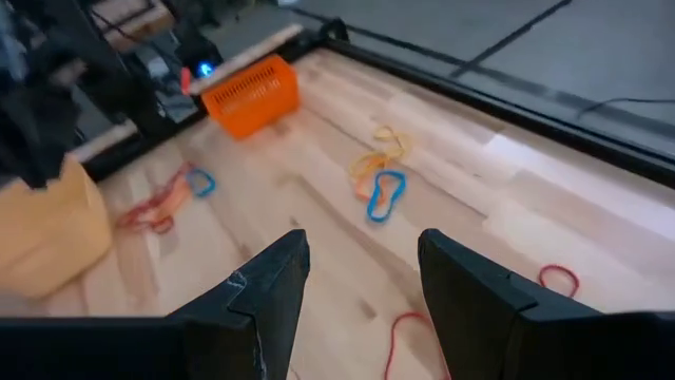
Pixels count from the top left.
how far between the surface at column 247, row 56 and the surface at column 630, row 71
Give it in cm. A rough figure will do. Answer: Around 175cm, point to point.
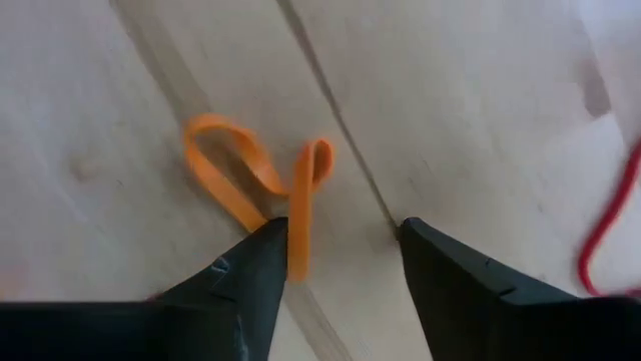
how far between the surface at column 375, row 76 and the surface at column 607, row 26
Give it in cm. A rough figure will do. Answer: Around 8cm, point to point.
